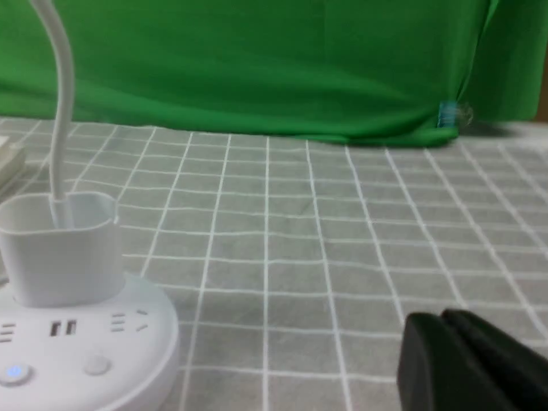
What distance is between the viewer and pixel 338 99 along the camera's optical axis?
0.629 m

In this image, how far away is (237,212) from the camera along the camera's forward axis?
0.481m

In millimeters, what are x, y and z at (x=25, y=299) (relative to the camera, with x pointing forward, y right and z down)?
(302, -149, 57)

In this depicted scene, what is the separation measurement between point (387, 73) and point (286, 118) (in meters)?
0.128

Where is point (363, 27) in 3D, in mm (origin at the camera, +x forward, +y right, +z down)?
(582, 98, -196)

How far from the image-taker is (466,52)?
0.607 m

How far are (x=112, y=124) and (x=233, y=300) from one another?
1.168ft

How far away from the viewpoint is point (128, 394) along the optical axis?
27.3 cm

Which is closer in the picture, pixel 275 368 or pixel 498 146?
pixel 275 368

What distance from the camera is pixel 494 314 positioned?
38.9 cm

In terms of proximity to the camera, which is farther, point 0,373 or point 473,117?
point 473,117

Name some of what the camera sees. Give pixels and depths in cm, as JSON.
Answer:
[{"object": "lit button", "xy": [13, 373], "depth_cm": 26.0}]

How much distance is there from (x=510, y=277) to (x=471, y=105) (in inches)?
11.99

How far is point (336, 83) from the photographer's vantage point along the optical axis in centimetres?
61.8

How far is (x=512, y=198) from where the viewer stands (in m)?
0.555

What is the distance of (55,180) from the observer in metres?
0.295

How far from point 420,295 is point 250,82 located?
33.8 centimetres
